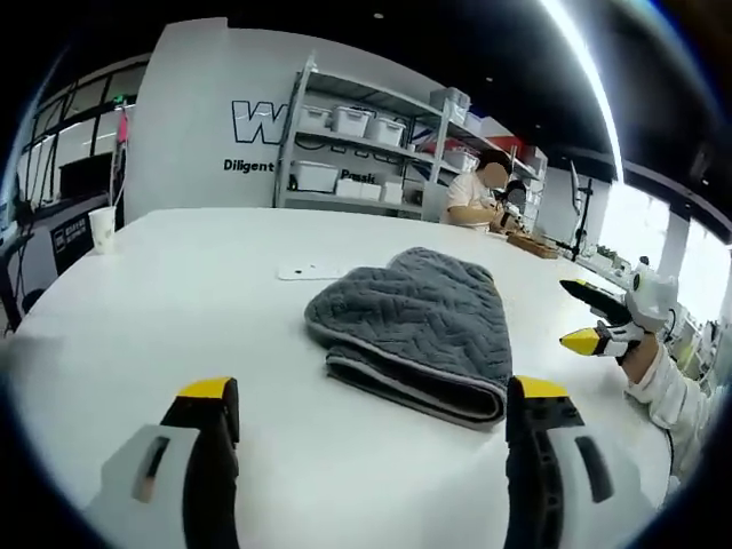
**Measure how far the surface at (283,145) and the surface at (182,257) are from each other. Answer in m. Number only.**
2.27

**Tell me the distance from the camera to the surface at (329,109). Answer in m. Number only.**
2.12

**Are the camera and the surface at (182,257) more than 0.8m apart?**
nope

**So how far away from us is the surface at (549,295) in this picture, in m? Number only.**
0.48

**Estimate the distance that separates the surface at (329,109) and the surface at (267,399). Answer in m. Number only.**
2.74

